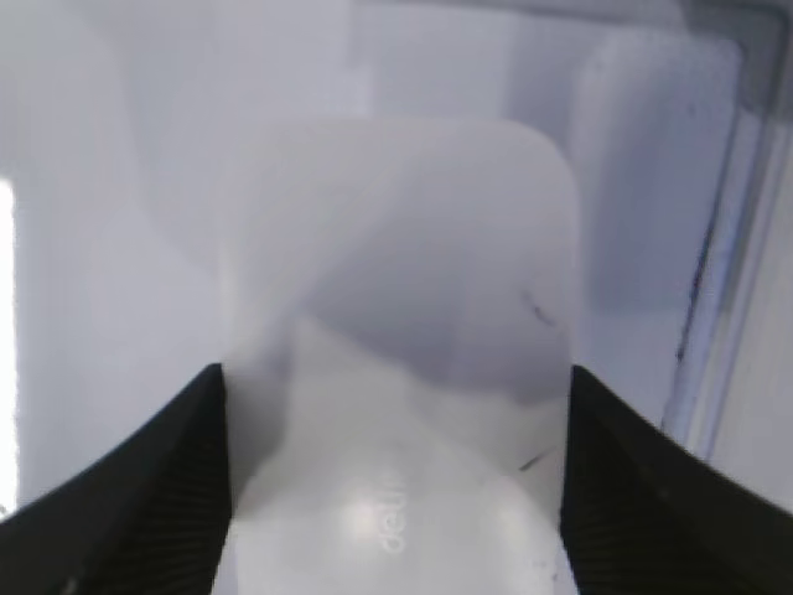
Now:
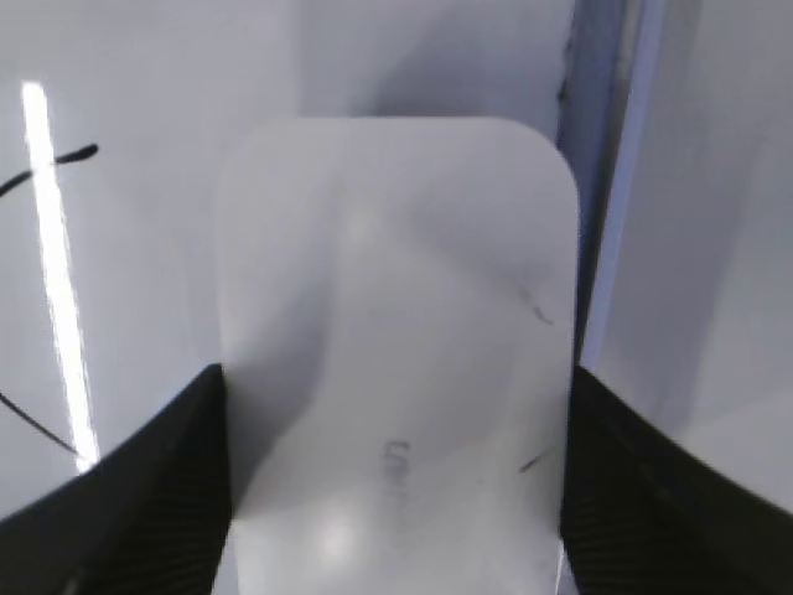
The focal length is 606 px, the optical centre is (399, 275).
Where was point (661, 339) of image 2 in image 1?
hidden
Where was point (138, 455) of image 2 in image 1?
on the gripper
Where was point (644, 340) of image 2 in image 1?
hidden
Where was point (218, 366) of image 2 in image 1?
on the gripper
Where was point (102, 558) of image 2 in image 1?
on the gripper
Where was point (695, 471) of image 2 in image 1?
on the gripper
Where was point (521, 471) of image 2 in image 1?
moved
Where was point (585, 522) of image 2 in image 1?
on the gripper
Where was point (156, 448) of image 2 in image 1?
on the gripper
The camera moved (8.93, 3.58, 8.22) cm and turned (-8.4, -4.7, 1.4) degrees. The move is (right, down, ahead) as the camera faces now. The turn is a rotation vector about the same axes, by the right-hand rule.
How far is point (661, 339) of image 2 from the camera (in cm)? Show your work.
Same point in image 1: hidden, so can't triangulate
Depth ~ 15.7 cm
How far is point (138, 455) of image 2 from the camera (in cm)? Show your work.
Same point in image 1: it moves with the camera, so can't triangulate
Depth ~ 8.4 cm
